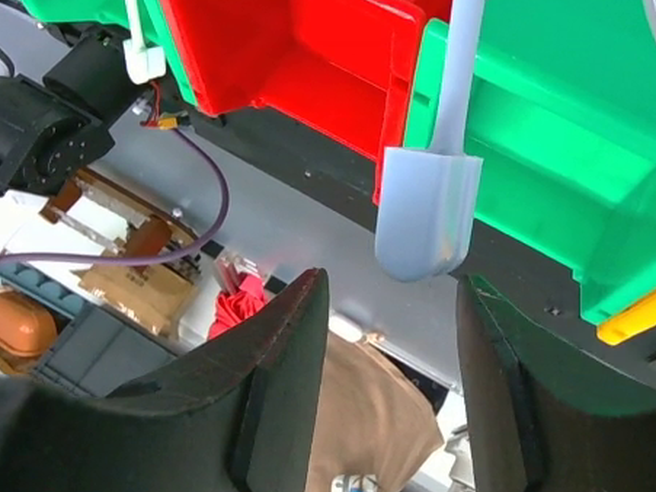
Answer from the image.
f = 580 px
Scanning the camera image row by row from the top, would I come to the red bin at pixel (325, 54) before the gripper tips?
yes
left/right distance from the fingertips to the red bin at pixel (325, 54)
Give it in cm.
4.4 to the left
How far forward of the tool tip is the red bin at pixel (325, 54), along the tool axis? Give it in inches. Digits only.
8.6
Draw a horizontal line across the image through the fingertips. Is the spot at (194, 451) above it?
no
